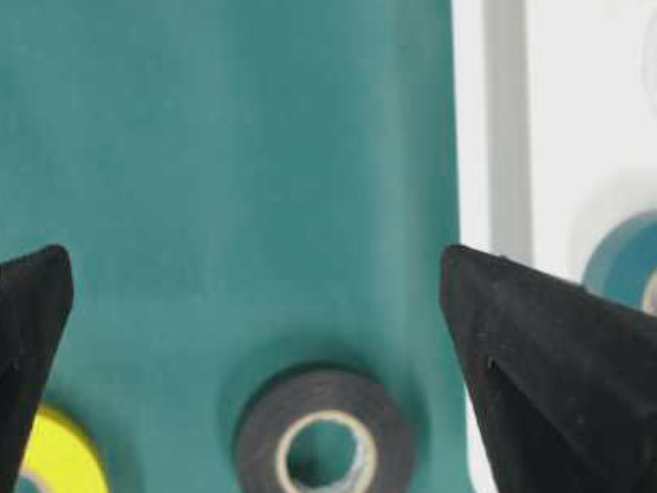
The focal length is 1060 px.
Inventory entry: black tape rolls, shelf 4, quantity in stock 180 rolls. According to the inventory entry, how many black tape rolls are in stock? There are 180 rolls in stock.
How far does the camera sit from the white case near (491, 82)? I'd say 38.2 cm.
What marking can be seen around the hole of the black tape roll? A pale, cream-coloured ring runs around the hole.
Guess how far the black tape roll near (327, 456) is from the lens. It's roughly 40.2 cm from the lens.
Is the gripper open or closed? It is open
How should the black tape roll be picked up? Grip its outer sides gently
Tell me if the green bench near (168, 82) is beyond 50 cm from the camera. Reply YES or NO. NO
